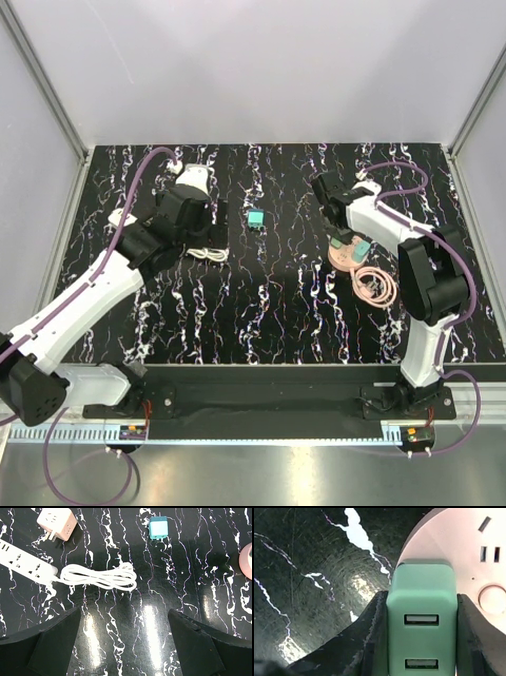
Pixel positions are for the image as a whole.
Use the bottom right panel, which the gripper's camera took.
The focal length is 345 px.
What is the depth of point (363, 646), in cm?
9.0
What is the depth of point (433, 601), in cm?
12.1
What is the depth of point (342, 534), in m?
0.192
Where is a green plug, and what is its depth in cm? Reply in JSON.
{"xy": [422, 634], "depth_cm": 12.0}
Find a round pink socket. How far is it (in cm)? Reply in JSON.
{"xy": [494, 533], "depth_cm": 16.0}
